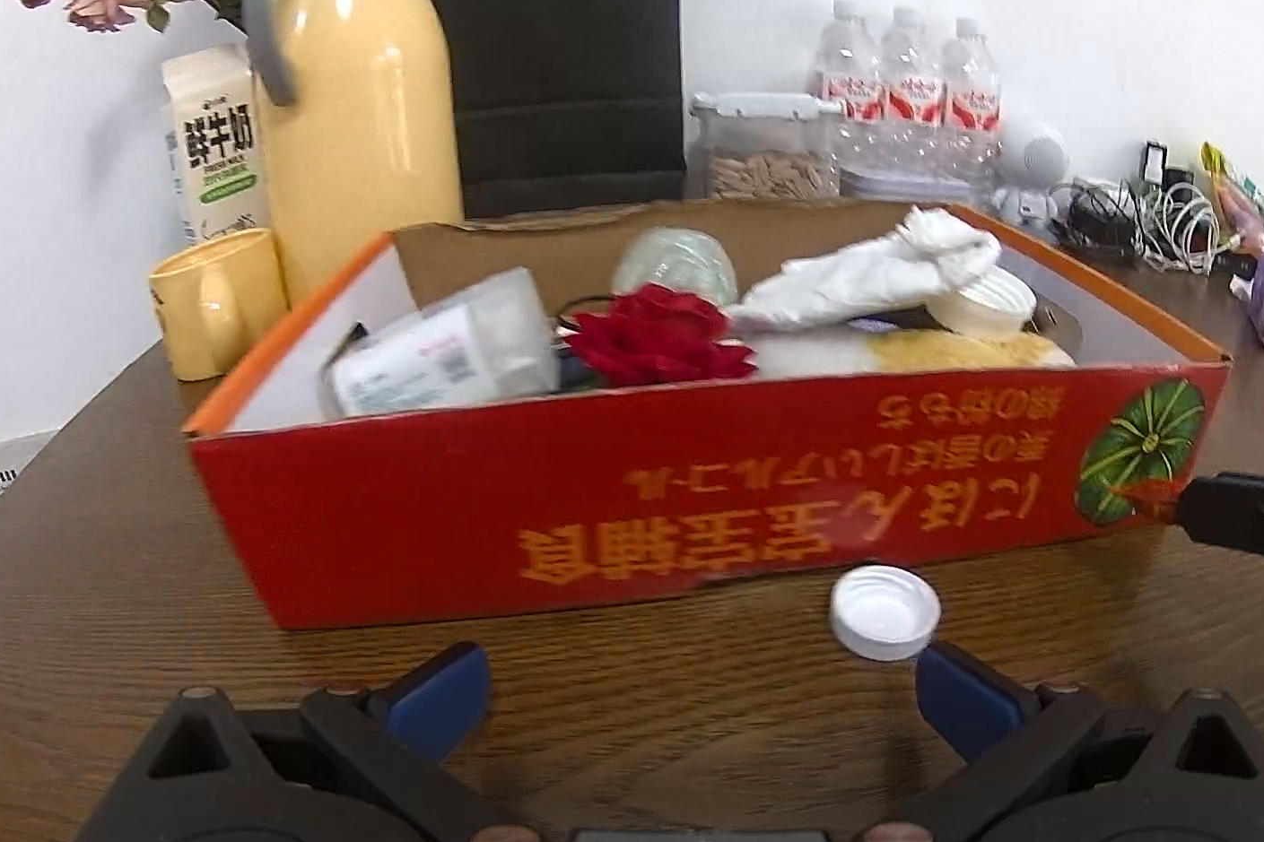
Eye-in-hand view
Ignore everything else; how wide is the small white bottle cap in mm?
30 millimeters.
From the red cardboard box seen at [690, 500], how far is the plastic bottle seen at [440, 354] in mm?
105 millimeters.
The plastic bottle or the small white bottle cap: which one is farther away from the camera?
The plastic bottle.
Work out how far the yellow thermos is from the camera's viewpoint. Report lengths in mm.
307 millimeters.
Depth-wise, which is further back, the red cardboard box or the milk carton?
The milk carton.
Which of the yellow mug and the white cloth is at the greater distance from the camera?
The yellow mug.
